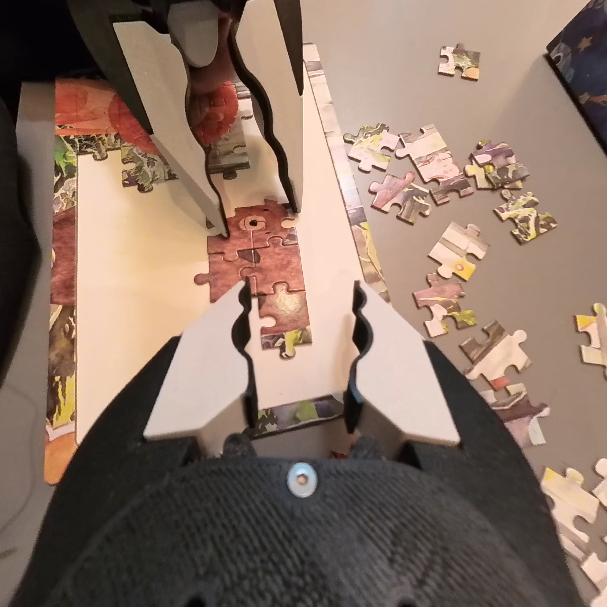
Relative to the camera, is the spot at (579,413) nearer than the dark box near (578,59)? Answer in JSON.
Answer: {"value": true}
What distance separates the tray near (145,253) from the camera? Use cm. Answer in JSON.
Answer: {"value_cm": 17.3}
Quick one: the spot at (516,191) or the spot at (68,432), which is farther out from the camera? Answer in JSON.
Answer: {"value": "spot at (516,191)"}
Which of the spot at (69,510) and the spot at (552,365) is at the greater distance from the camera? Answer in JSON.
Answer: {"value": "spot at (552,365)"}
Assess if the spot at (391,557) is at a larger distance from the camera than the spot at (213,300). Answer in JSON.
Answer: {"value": false}
